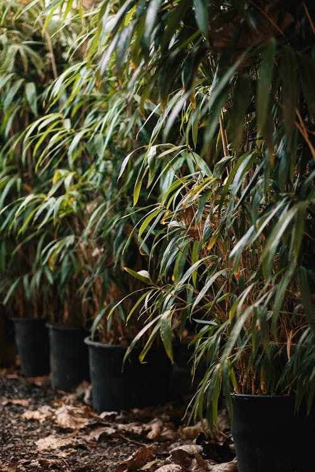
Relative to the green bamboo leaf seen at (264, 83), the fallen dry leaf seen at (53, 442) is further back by 0.99 m.
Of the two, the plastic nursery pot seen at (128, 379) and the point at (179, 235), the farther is the plastic nursery pot seen at (128, 379).
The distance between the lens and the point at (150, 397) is 3.20 m.
